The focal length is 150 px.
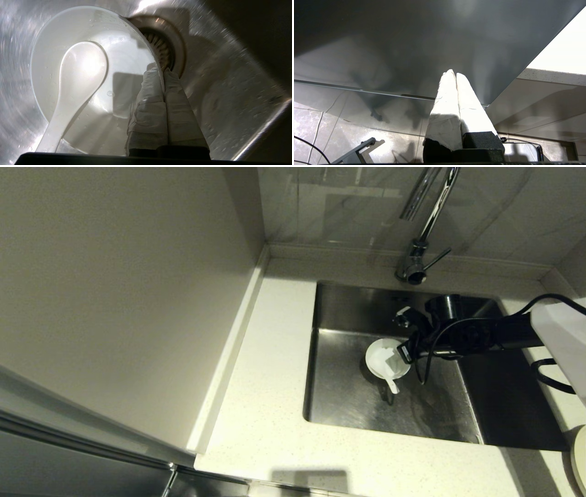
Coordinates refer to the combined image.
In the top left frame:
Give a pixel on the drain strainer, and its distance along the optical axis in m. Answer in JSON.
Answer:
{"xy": [162, 49], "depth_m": 0.250}

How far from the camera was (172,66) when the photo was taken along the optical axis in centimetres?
25.1

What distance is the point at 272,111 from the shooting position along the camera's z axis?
0.256 meters

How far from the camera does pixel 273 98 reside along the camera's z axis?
0.253 metres

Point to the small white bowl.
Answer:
[127, 52]

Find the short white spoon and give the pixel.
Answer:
[75, 82]
